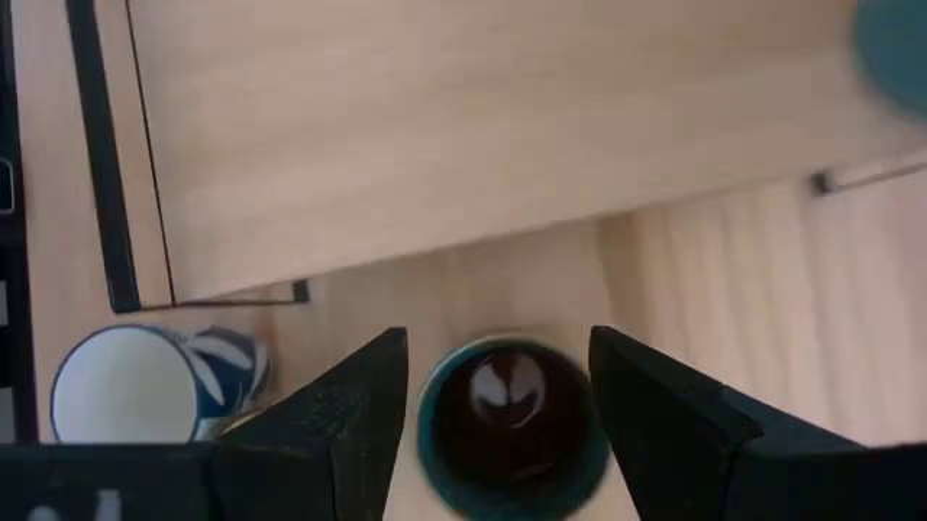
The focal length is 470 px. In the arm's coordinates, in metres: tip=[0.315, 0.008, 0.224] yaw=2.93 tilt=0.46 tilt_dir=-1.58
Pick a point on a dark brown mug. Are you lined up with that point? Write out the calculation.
Dark brown mug: pixel (510, 414)
Going straight down, the gripper lands at: (506, 316)
Gap right in the image ≈ 0.002 m
Gap up in the image ≈ -0.068 m
Image right, in the arm's axes = (cos(yaw), sin(yaw)) = (cos(2.93), sin(2.93)) = (-0.978, 0.210)
Image up, in the arm's axes = (-sin(yaw), cos(yaw)) = (-0.210, -0.978)
Move = gap right × image right + gap up × image up = 0.002 × (-0.978, 0.210) + (-0.068) × (-0.210, -0.978) = (0.012, 0.067) m
Target = tip + move = (0.315, 0.008) + (0.012, 0.067) = (0.327, 0.075) m
Length of the move = √(0.012² + 0.067²) = 0.068 m
Lined up (within 0.02 m)? 0.068 ≥ 0.02, so no
